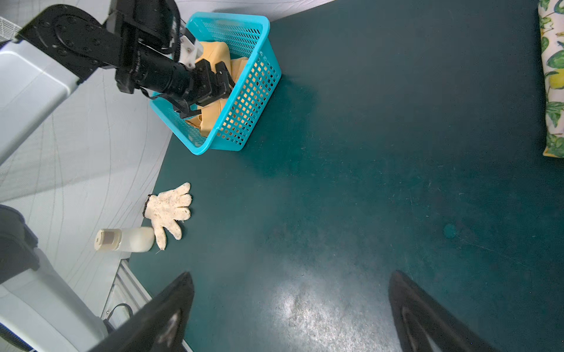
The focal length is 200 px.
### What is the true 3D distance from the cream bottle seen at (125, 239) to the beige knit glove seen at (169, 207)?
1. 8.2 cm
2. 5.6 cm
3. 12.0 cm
3.

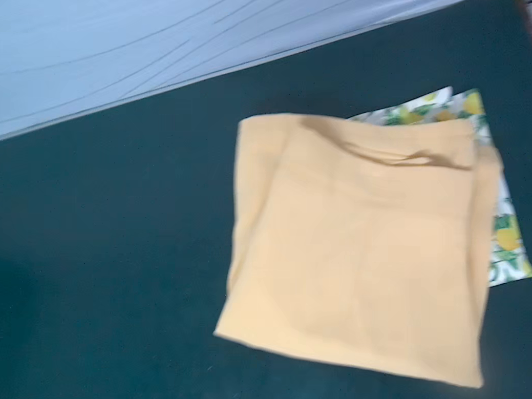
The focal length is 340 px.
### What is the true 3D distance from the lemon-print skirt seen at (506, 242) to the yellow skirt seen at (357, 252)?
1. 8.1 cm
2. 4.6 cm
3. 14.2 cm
3.

